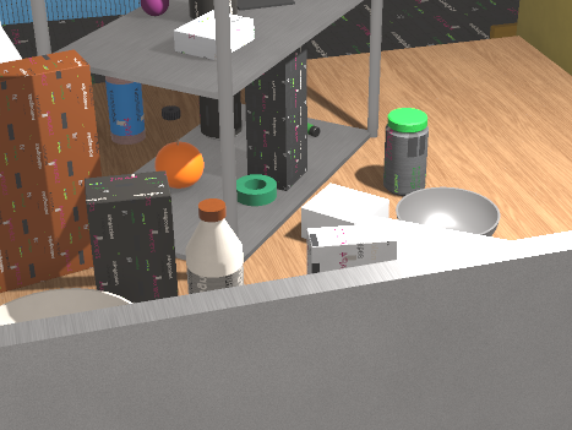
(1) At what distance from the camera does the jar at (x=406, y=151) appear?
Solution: about 1.53 meters
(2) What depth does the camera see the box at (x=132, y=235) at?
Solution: about 1.23 meters
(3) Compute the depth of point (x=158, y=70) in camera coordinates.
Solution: about 1.34 meters
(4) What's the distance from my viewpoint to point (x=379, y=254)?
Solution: about 1.15 meters
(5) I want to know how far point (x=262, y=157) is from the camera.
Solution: about 1.56 meters
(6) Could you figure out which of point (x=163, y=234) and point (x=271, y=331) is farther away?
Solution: point (x=163, y=234)
